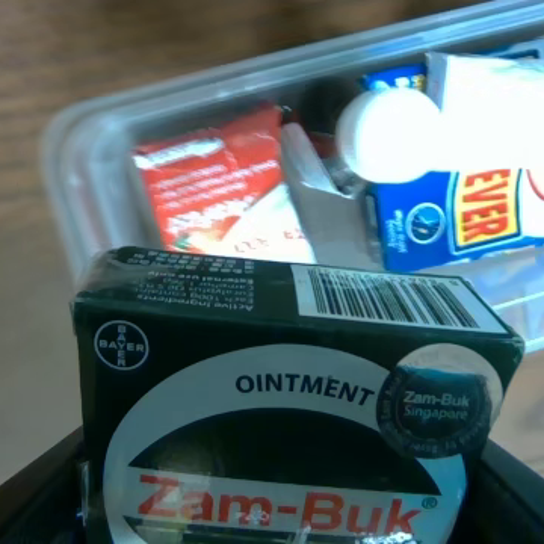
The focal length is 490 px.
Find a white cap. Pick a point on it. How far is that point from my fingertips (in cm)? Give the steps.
Where the fingertips would meet: pixel (256, 447), depth ≈ 9.5 cm
White cap: pixel (389, 135), depth ≈ 15.1 cm
Ahead = object depth - fingertip depth = 15.1 - 9.5 = 5.6 cm
Right of the fingertips ≈ 4.0 cm
Down from the fingertips ≈ -7.6 cm
Straight-line distance = √(ahead² + right² + down²) = √(5.6² + 4.0² + (-7.6)²) = 10.3 cm
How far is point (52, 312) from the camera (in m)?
0.27
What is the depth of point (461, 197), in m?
0.25
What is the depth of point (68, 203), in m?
0.16
